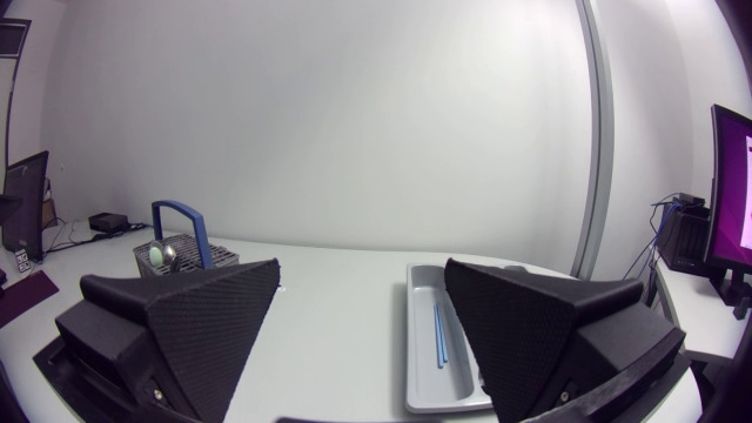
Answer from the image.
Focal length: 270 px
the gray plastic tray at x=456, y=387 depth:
28 cm
